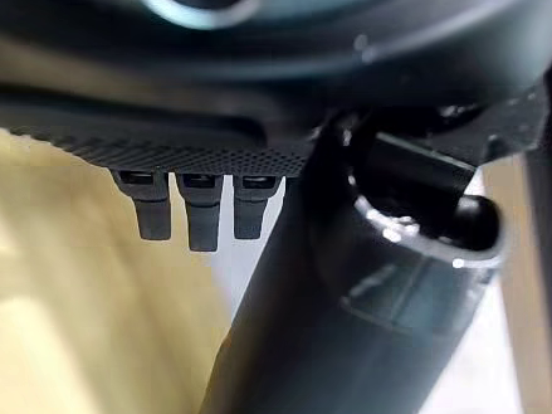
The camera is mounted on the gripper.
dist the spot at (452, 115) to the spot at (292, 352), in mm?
about 47 mm

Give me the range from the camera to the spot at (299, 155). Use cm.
about 7.6 cm

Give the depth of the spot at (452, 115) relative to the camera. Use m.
about 0.064 m

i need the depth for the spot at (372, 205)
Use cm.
about 6.2 cm

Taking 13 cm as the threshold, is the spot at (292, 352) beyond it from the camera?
nope

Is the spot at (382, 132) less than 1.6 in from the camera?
nope

